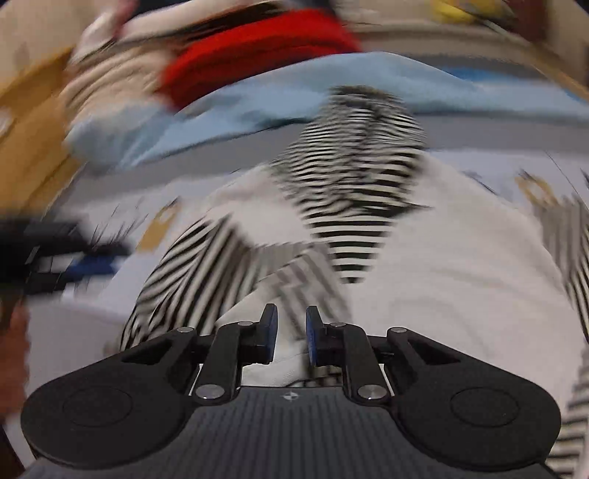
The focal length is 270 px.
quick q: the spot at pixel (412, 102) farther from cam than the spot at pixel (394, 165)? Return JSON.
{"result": true}
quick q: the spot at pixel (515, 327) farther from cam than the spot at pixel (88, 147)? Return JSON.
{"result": false}
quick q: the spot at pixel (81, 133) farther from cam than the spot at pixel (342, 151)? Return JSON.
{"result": true}
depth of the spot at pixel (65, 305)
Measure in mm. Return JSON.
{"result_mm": 382}
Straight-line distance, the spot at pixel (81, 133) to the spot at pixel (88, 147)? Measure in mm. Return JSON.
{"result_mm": 59}
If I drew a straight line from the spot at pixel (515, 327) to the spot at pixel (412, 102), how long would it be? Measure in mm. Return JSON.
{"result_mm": 457}
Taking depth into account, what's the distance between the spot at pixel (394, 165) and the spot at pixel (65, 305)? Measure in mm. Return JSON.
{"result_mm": 604}
